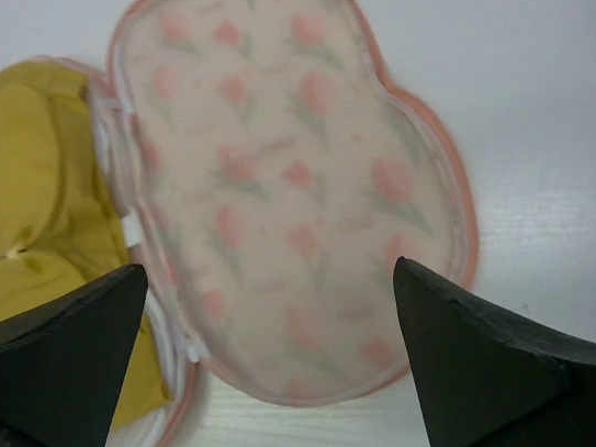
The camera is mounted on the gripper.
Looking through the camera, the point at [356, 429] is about 25.2 cm away.
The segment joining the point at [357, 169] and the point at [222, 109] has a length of 10.3 cm.
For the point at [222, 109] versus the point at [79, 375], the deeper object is the point at [222, 109].
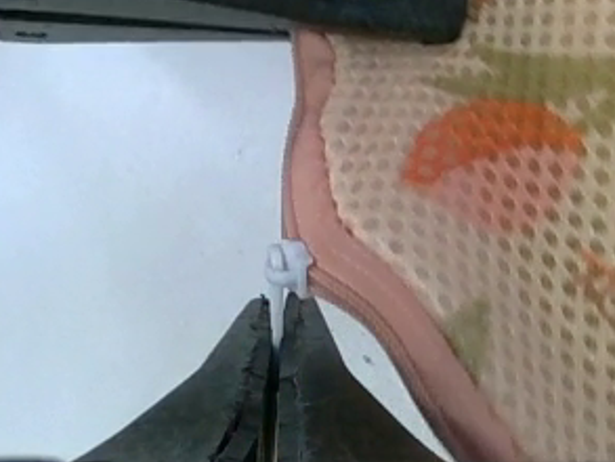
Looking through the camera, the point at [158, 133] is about 27.9 cm away.
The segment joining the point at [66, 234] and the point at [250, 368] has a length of 21.3 cm.
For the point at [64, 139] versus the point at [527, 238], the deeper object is the point at [64, 139].
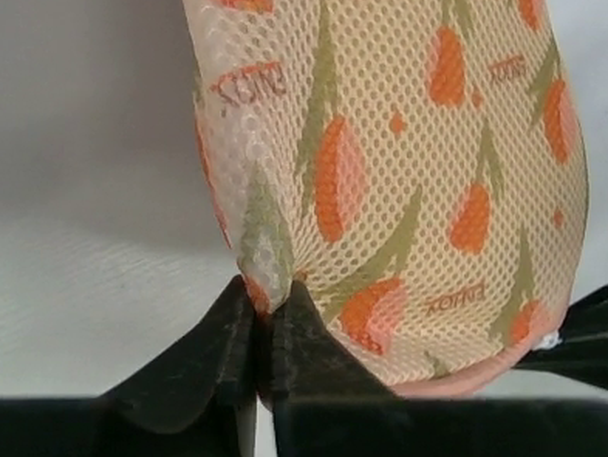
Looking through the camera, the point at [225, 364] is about 9.0 cm away.
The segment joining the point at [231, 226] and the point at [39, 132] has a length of 10.3 cm.
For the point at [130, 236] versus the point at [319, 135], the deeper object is the point at [130, 236].
